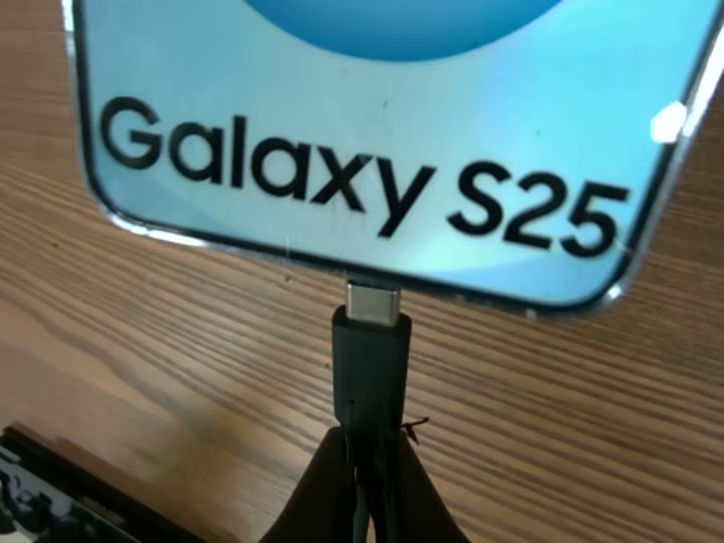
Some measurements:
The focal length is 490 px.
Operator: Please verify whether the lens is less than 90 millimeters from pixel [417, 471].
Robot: yep
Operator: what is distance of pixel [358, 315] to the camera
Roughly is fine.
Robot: 86 millimeters
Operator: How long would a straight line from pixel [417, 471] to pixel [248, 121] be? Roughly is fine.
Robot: 55 millimeters
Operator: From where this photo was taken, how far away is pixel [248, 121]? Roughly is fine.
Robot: 57 millimeters
